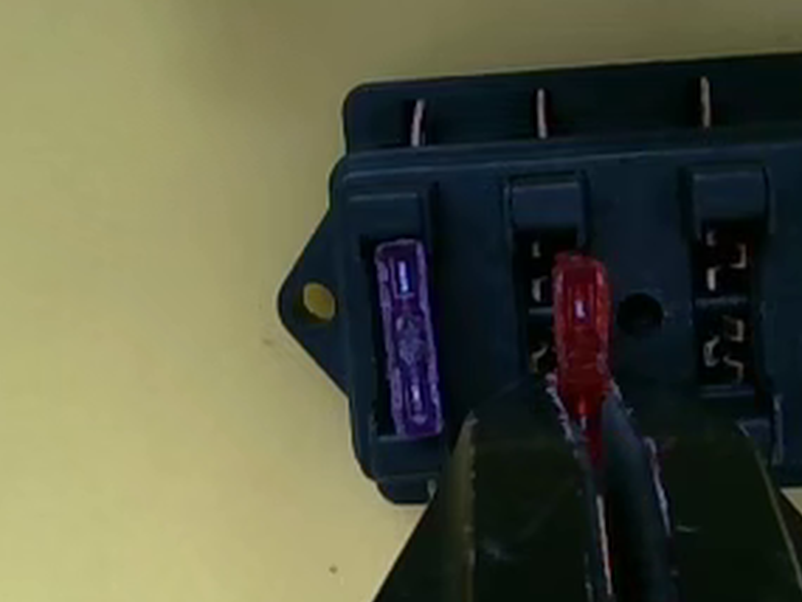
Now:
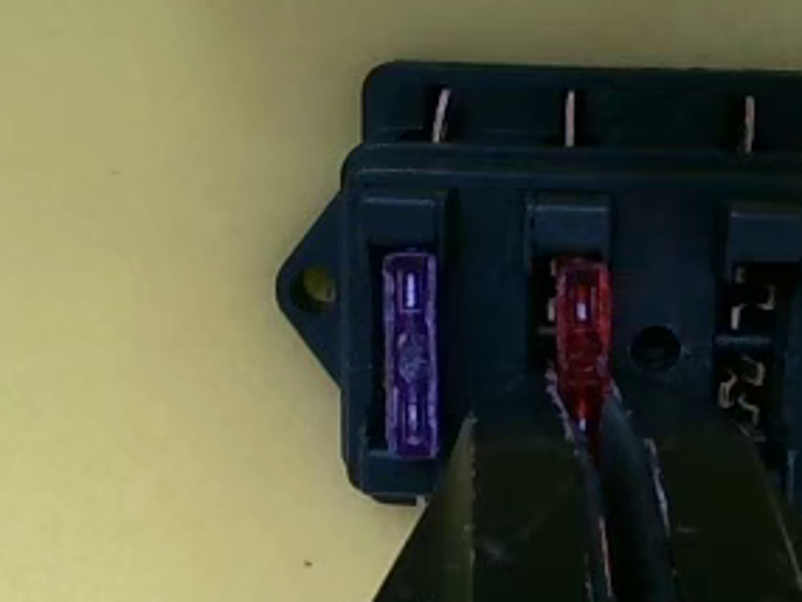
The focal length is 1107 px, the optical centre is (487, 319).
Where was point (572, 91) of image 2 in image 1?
[541, 92]
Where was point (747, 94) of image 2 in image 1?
[700, 76]
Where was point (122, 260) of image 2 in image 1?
[139, 299]
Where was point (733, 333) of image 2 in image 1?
[710, 294]
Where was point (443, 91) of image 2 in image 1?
[417, 102]
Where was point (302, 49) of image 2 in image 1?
[282, 86]
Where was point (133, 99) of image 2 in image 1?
[134, 151]
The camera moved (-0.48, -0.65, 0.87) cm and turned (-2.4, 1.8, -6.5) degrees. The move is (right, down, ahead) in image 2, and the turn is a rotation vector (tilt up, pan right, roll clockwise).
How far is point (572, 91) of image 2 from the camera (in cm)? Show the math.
Match in image 1: (541, 92)
Lens distortion: small
Without the rotation = (541, 92) rotated by (2.4, -1.8, 6.5) degrees = (535, 49)
Parallax in y = 49 - 91 = -42 px
Pixels from centre = 49 - 319 = -270 px
Depth = (focal length * move down - pixels from centre * move ahead) / parallax = (1107 * (-0.65) - (-270) * 0.87) / (-42) = (-719.55 - (-234.9)) / (-42) = -484.65 / (-42) = 11.5 cm
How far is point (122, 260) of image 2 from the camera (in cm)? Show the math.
Match in image 1: (139, 299)
Lens distortion: small
Without the rotation = (139, 299) rotated by (2.4, -1.8, 6.5) degrees = (107, 210)
Parallax in y = 210 - 260 = -50 px
Pixels from centre = 210 - 319 = -109 px
Depth = (focal length * move down - pixels from centre * move ahead) / parallax = (1107 * (-0.65) - (-109) * 0.87) / (-50) = (-719.55 - (-94.83)) / (-50) = -624.72 / (-50) = 12.5 cm
